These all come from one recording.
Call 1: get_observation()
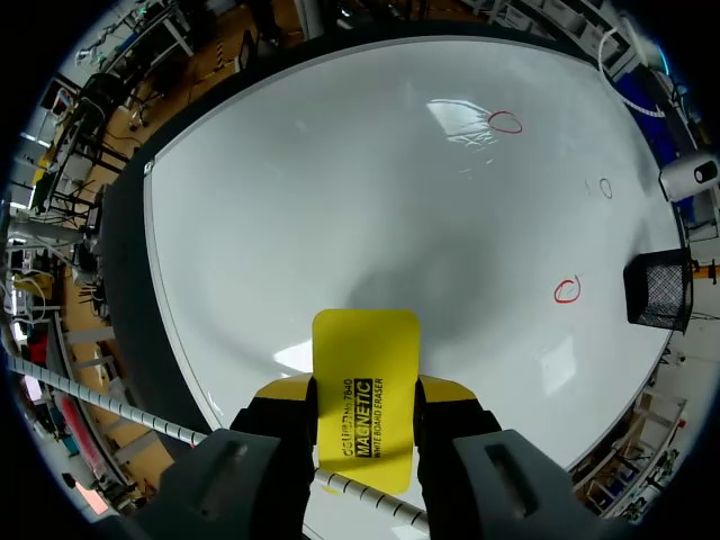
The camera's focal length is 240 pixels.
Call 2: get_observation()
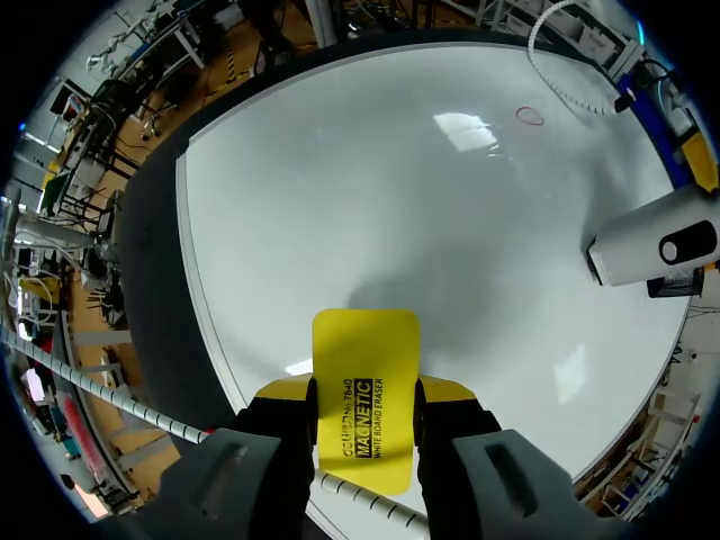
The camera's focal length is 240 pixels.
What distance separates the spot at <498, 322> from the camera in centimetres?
14.9 cm

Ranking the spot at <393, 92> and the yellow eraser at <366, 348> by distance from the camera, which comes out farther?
the spot at <393, 92>

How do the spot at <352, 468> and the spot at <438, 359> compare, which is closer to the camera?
the spot at <352, 468>

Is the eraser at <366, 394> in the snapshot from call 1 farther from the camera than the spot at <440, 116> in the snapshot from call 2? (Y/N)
N

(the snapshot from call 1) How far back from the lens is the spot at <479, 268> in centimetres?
15.8 cm

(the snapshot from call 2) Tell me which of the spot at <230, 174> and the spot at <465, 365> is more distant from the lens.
the spot at <230, 174>

